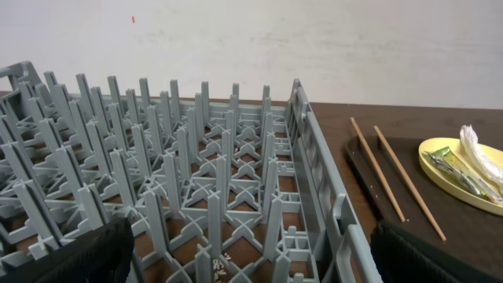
| fingertips → the grey dish rack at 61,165 | 25.8 centimetres |
| the wooden chopstick at 411,185 left or right of hand | Right |
| the wooden chopstick at 411,185 ahead of fingertips along the gripper's axis | 23.0 centimetres |
